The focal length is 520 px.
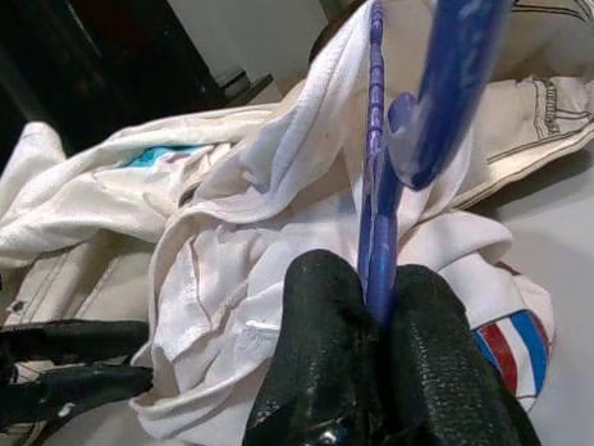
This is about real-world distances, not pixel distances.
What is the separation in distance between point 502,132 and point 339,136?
0.564ft

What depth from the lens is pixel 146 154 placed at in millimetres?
461

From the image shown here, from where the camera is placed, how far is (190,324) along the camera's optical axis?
0.801 feet

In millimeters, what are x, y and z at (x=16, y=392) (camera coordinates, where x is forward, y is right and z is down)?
(240, -127, 77)

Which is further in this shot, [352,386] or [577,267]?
[577,267]

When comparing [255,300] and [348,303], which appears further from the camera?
[255,300]

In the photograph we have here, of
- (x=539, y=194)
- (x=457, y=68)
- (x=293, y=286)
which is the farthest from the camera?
(x=539, y=194)

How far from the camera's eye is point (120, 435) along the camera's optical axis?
330mm

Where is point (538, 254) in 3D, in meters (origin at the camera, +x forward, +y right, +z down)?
(0.271, 0.130, 0.017)

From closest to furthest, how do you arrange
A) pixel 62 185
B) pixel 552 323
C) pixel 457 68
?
pixel 457 68, pixel 552 323, pixel 62 185

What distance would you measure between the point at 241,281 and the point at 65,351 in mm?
114

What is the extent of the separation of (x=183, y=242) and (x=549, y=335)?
0.173 m

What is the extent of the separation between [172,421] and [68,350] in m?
0.075

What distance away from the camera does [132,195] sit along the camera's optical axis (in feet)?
1.314

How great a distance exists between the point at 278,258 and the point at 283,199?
0.084 ft

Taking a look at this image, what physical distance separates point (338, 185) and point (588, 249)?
0.445 feet

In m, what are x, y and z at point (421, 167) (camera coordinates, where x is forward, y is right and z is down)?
(0.064, 0.016, -0.007)

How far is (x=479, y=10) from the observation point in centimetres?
5.3

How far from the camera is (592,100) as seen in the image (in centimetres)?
32.2

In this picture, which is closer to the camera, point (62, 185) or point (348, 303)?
point (348, 303)

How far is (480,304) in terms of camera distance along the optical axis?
0.202 metres

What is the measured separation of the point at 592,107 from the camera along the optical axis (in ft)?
1.047

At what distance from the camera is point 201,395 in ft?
0.777
